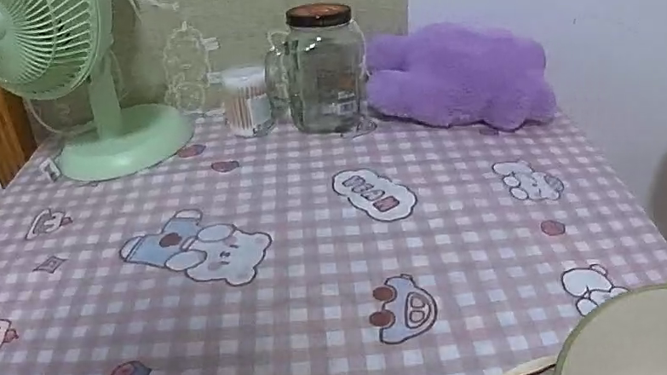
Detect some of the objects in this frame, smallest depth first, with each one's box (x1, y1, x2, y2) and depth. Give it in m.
- glass jar: [278, 3, 367, 134], 0.531 m
- purple plush toy: [366, 23, 556, 130], 0.562 m

